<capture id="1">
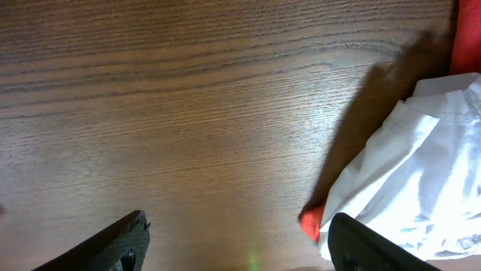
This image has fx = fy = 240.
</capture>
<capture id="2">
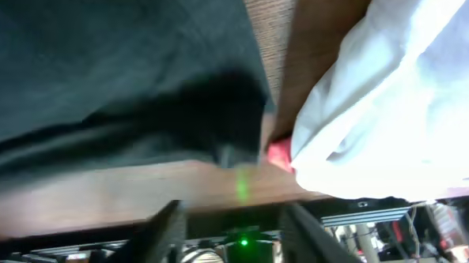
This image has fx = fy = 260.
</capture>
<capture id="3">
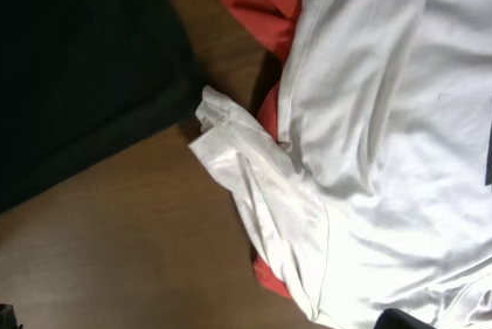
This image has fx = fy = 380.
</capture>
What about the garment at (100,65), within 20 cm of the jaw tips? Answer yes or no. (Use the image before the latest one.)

yes

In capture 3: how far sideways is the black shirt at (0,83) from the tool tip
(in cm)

15 cm to the left

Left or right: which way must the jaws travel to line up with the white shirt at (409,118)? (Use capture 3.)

right

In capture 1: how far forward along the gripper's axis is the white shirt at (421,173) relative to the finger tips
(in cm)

approx. 7 cm

